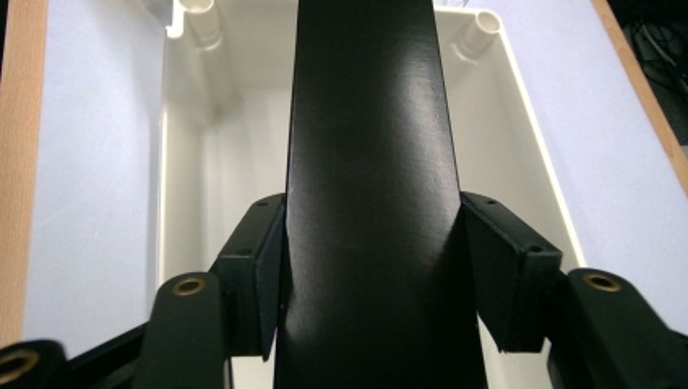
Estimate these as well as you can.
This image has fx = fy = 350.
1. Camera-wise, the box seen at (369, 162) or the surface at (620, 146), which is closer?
The box seen at (369, 162) is nearer the lens.
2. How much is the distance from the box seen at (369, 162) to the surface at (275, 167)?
Just about 6.3 inches.
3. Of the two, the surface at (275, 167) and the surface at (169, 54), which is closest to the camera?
The surface at (169, 54).
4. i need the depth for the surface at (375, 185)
Roughly 3.6 inches.
